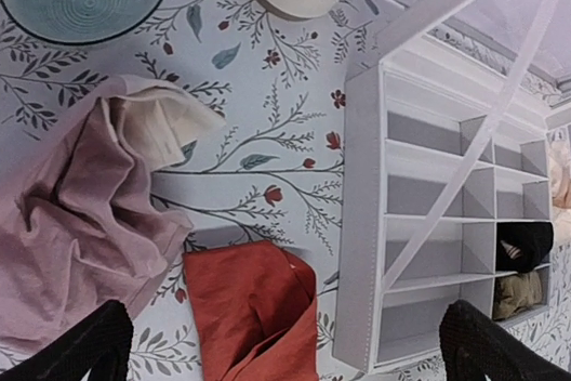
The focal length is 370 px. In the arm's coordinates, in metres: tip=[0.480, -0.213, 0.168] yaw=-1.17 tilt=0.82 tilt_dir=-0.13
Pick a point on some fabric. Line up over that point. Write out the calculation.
Fabric: at (251, 291)
Spot straight below the gripper: (173, 265)
Gap right in the picture ≈ 0.052 m
Gap up in the picture ≈ -0.016 m
Picture right, in the arm's axes = (cos(yaw), sin(yaw)) = (cos(-1.17), sin(-1.17)) = (0.390, -0.921)
Picture up, in the arm's axes = (-sin(yaw), cos(yaw)) = (0.921, 0.390)
Move = gap right × picture right + gap up × picture up = 0.052 × (0.390, -0.921) + (-0.016) × (0.921, 0.390) = (0.006, -0.054) m
New position = tip + move = (0.480, -0.213) + (0.006, -0.054) = (0.486, -0.267) m
Distance to move = √(0.006² + (-0.054)²) = 0.054 m
Lined up before the move (within 0.02 m)? 0.054 ≥ 0.02, so no
